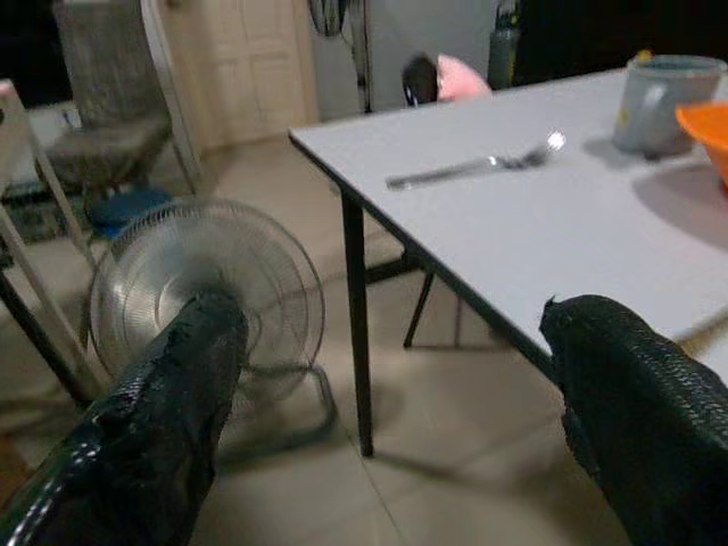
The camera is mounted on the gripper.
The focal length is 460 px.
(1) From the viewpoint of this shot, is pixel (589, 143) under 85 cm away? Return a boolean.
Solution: True
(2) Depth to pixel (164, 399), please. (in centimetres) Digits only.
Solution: 6.8
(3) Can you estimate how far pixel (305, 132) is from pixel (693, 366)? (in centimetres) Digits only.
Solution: 59.6
